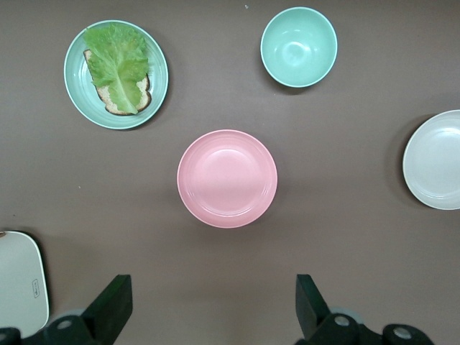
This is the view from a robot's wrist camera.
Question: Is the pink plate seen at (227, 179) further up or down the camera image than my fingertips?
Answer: up

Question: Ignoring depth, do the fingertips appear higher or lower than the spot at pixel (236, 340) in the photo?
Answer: higher

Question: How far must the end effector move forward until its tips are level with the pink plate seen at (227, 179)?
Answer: 41.4 centimetres

